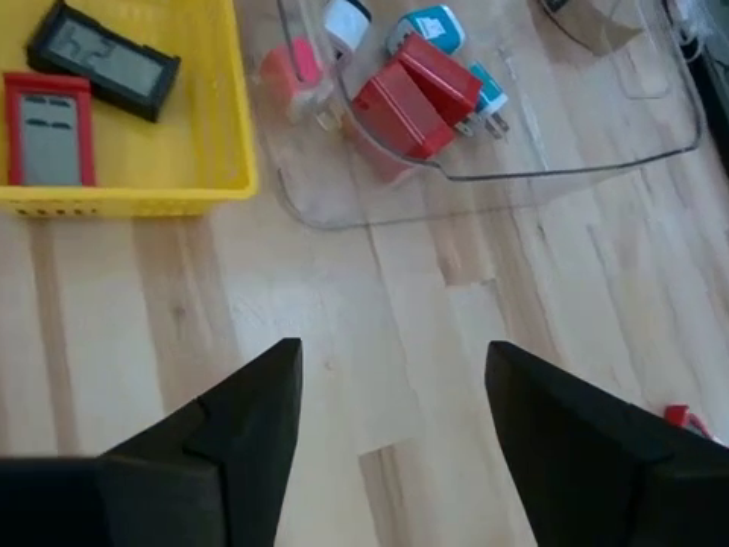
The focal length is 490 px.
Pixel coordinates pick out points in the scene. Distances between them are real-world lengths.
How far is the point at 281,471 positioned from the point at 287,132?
241 mm

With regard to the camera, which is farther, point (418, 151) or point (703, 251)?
point (703, 251)

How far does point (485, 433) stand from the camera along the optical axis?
1.001ft

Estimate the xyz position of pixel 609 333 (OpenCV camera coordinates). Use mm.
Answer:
(187, 46, 381)

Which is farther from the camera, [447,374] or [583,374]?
[583,374]

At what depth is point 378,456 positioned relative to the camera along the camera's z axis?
0.269 meters

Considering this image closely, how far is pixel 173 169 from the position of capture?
0.255 metres

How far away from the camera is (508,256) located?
35.2 cm

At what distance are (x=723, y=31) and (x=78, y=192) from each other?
3908mm

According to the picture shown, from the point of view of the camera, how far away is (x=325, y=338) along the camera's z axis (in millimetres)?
273

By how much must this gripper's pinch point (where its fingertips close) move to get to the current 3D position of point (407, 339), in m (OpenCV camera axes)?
(0.019, 0.020, 0.188)

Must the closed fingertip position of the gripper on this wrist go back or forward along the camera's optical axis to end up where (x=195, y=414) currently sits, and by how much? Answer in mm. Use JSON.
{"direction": "back", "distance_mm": 40}

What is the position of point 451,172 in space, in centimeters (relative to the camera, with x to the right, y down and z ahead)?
(6.1, -7.1, 34.7)

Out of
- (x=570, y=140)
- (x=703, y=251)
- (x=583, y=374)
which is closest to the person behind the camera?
(x=583, y=374)

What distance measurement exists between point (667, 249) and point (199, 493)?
19.22 inches

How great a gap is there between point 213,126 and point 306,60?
61mm

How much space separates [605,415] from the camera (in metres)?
0.071

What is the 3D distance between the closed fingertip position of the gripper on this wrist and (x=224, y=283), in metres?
0.166

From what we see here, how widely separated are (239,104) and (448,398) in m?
0.202

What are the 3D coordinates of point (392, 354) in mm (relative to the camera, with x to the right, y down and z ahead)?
(16, 47, 289)

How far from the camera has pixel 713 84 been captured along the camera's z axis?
0.541 meters

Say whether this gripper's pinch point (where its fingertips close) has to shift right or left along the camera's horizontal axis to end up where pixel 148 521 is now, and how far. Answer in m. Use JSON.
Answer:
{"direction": "left", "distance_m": 0.026}

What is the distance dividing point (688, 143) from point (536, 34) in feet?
0.620

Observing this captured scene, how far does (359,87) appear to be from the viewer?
1.073 feet

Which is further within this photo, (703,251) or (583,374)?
(703,251)

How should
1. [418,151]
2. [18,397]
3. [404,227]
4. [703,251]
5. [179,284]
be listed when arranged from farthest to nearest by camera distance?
[703,251], [404,227], [418,151], [179,284], [18,397]

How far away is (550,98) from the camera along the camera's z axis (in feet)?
1.387
